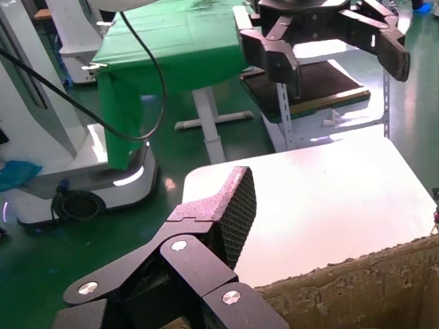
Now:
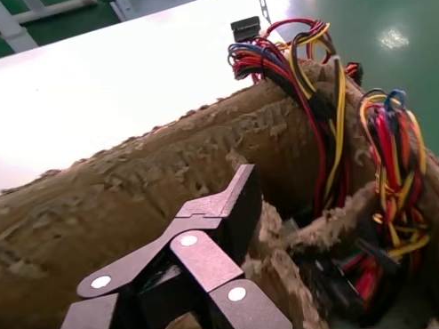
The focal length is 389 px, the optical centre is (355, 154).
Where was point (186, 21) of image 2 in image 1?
[347, 154]
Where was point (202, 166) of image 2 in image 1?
[414, 270]
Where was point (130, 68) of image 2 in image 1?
[307, 183]
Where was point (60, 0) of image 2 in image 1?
[228, 111]
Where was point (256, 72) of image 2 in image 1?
out of view
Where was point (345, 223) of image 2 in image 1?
out of view
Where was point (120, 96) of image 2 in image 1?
[300, 203]
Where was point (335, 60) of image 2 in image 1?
out of view
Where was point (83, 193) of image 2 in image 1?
[360, 273]
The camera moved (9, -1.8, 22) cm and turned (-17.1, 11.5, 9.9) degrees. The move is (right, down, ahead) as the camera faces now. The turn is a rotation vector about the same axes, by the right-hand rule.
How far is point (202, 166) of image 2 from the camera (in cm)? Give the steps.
In image 1: (414, 270)
Lens distortion: small
Without the rotation = (414, 270) rotated by (17.1, -11.5, -9.9) degrees = (343, 146)
Parallax in x = 343 - 202 = 141 px
Pixels from centre = 343 - 355 = -12 px
Depth = (focal length * move right - pixels from centre * move ahead) / parallax = (389 * 9 - (-12) * 22) / 141 = (3501 - (-264)) / 141 = 3765 / 141 = 26.7 cm
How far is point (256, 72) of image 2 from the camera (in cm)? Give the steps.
In image 1: out of view, so can't triangulate
Depth by eye: about 26.5 cm
